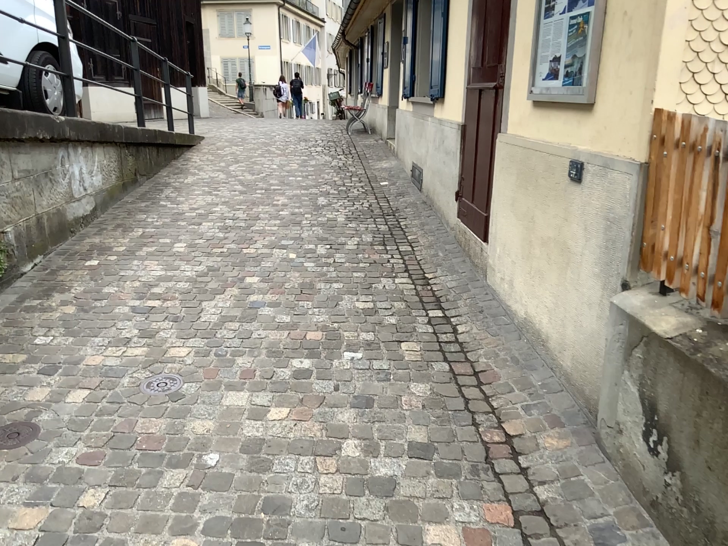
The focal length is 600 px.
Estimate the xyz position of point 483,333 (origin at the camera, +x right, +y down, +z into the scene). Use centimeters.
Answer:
(67, 32, 323)

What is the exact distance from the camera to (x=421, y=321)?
339 cm

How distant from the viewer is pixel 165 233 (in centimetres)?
495

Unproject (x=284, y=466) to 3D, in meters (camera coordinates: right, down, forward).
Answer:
(-0.27, 0.70, 2.19)

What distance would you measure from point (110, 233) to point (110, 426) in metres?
2.87

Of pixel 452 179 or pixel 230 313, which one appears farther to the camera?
pixel 452 179

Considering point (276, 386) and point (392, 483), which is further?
point (276, 386)

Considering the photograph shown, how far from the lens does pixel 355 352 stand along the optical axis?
3.03m

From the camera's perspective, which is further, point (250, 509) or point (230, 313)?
point (230, 313)

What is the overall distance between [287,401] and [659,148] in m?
1.72

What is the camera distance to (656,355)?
188cm

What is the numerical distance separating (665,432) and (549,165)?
1.42 meters

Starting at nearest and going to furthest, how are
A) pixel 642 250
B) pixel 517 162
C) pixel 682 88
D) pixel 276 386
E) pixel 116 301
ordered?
1. pixel 682 88
2. pixel 642 250
3. pixel 276 386
4. pixel 517 162
5. pixel 116 301

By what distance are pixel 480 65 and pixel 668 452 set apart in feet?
9.55

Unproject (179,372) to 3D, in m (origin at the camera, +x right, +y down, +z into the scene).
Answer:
(-0.83, 0.46, 2.82)

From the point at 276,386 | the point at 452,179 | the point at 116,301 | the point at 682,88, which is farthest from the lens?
the point at 452,179

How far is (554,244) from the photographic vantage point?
9.14 feet

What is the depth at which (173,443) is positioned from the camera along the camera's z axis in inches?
90.7

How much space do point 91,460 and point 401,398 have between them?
1.25m

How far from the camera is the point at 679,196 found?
6.12 ft

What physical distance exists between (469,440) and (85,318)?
2.21 metres

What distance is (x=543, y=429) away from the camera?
2.42 meters

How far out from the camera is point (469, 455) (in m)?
2.29
